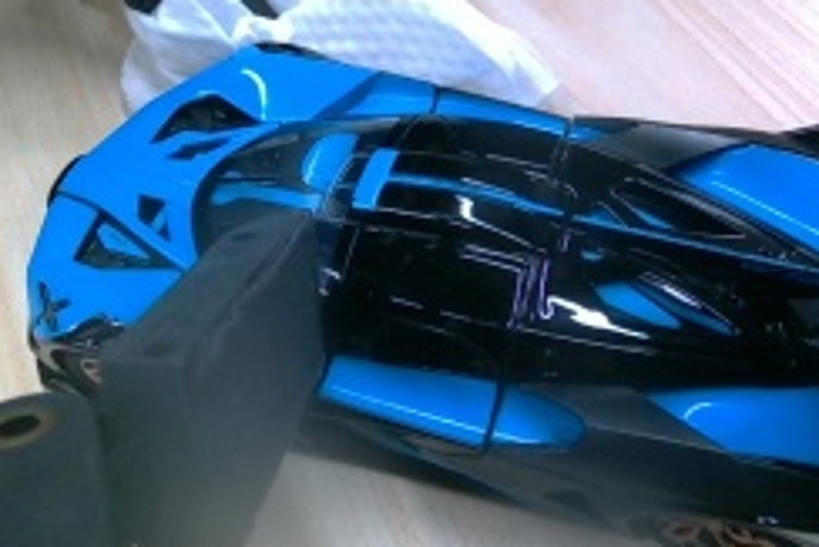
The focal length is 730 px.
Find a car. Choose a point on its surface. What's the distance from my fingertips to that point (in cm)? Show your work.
Where the fingertips would meet: at (566, 256), depth ≈ 11.2 cm
Car: at (575, 260), depth ≈ 10.2 cm
Forward = object depth - fingertip depth = 10.2 - 11.2 = -1.0 cm
Right of the fingertips ≈ 0.1 cm
Down from the fingertips ≈ 0.0 cm
Straight-line distance = √(forward² + right² + down²) = √((-1.0)² + 0.1² + 0.0²) = 1.0 cm
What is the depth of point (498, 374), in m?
0.099
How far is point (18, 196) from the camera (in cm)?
14.8
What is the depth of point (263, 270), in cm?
7.4
